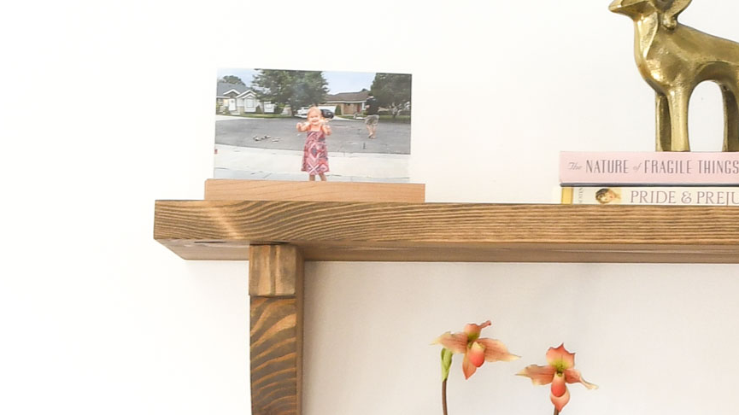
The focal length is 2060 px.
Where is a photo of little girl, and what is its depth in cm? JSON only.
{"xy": [311, 127], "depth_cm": 157.1}
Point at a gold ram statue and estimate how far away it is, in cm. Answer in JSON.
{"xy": [686, 58], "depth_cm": 157.0}
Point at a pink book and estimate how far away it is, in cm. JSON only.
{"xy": [699, 167], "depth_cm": 154.9}
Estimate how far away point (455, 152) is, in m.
1.678
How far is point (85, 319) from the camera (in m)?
1.671
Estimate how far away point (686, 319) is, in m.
1.665
